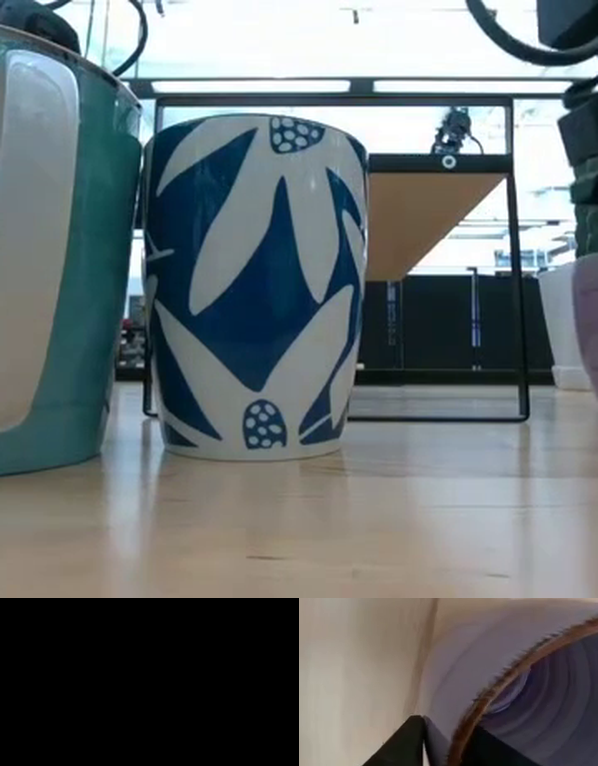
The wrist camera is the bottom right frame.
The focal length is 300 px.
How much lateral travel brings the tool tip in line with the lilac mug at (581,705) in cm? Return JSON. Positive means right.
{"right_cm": 6.6}

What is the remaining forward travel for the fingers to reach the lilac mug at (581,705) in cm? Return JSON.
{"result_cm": 2.6}

